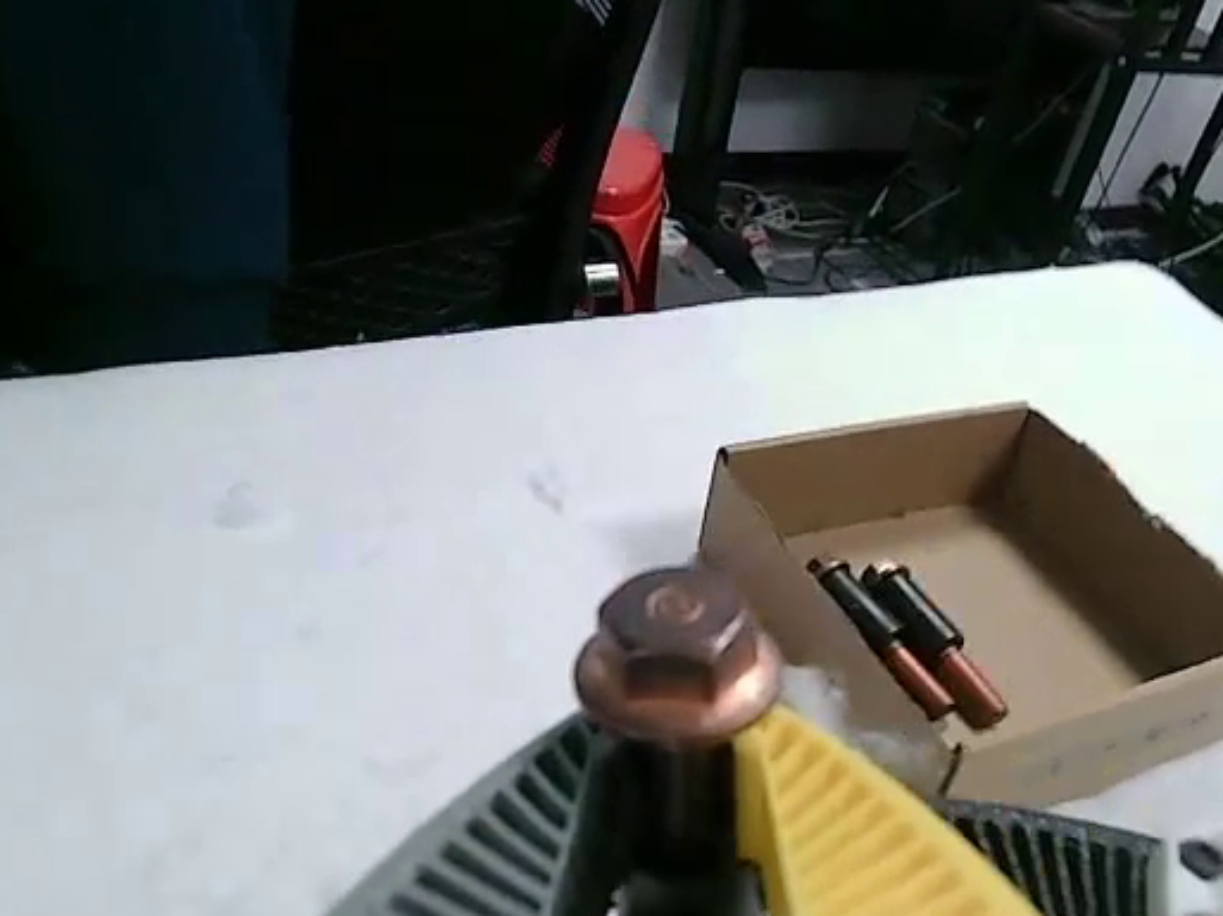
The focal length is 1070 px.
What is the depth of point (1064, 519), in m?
0.447
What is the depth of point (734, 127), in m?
2.389
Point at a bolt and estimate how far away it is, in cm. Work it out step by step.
Pixel: (667, 655)
Opposite edges: (593, 717), (751, 610)
Apparent size = sqrt((751 - 593)^2 + (717 - 610)^2) = 191 px
Real size ≈ 2.0 cm
Distance from the camera = focal length * real size / apparent size = 1070 * 2.0 / 191 = 11.2 cm
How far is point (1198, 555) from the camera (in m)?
0.397
